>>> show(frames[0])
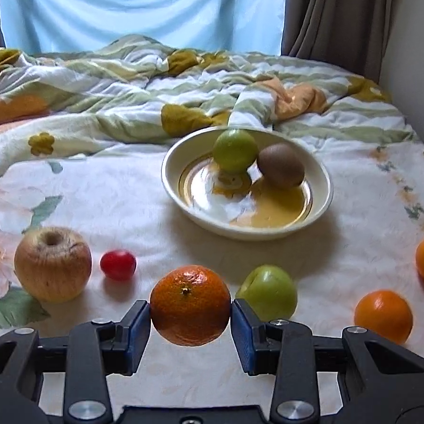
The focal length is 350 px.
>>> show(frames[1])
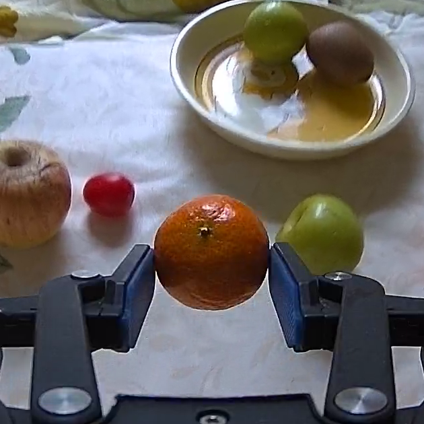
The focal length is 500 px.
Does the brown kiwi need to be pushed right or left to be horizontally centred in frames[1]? Left.
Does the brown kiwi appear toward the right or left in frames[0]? Right.
